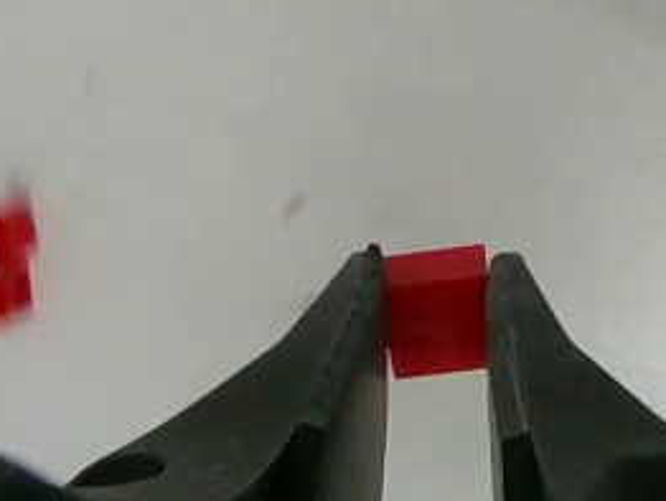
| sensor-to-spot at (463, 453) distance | 27.3 cm |
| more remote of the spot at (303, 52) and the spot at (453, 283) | The spot at (303, 52) |
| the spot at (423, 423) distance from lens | 27.5 cm |
